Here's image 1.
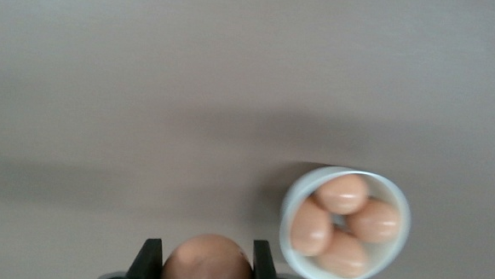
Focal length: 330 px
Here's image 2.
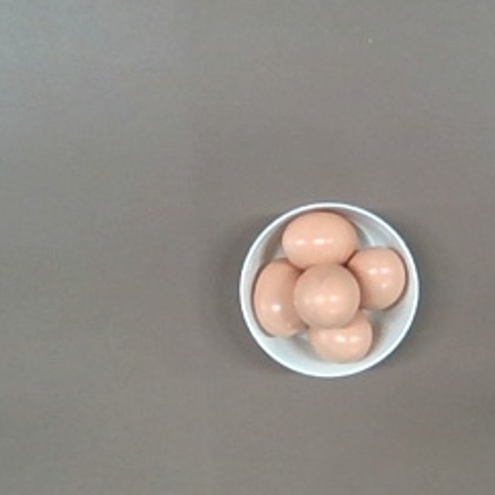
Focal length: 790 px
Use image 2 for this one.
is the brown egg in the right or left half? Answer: Right.
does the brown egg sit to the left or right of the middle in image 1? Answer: Right.
